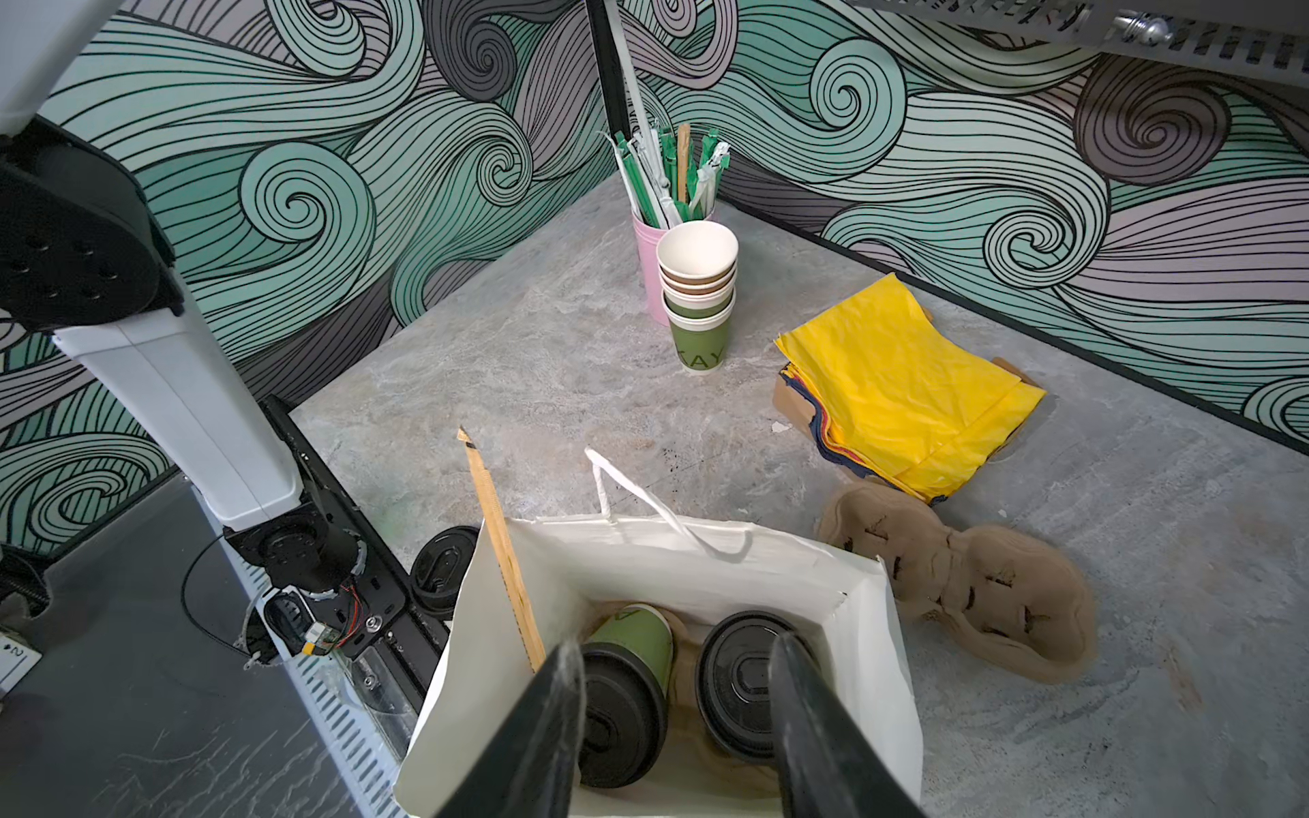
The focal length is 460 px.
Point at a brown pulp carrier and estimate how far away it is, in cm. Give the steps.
Pixel: (976, 589)
Edges: (942, 625), (986, 524)
Span in the image = √((986 - 942)² + (625 - 524)²) = 110 px
Real span ≈ 9.8 cm
Depth = focal length × real span / span in the image = 460 × 9.8 / 110 = 41.0 cm
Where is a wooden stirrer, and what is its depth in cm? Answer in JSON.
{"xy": [505, 566], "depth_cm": 23.9}
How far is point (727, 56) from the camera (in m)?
0.694
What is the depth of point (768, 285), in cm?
71.0
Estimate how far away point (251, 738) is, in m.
0.435
